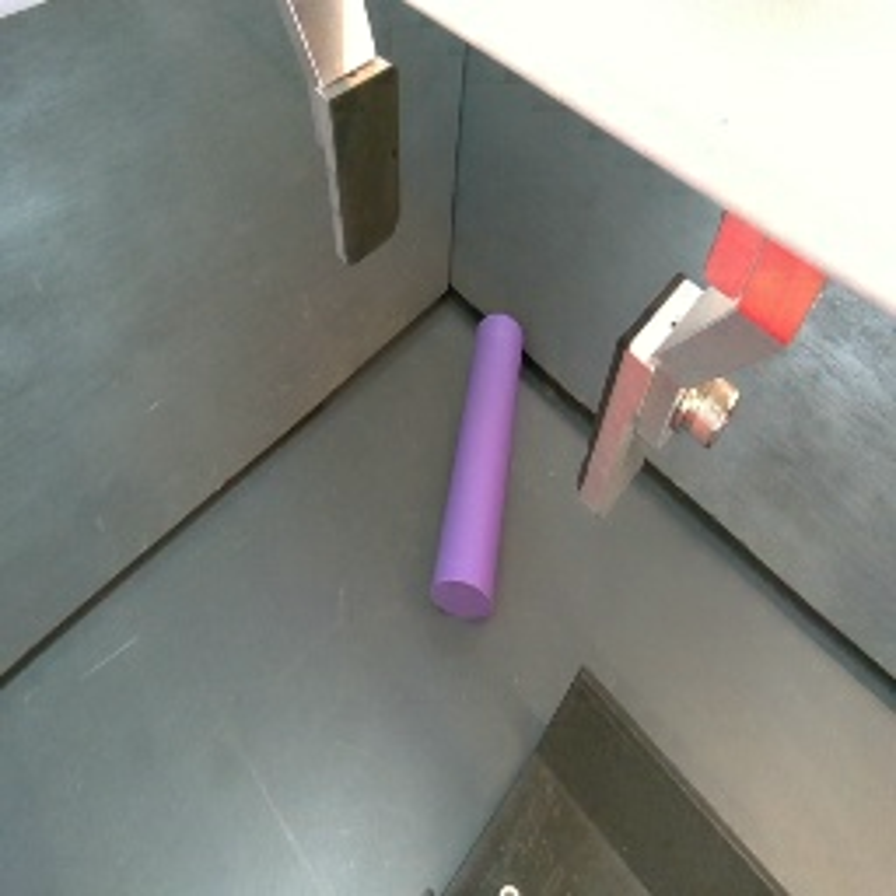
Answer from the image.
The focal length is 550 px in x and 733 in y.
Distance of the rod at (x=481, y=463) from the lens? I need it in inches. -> 12.2
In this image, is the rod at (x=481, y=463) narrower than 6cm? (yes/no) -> yes
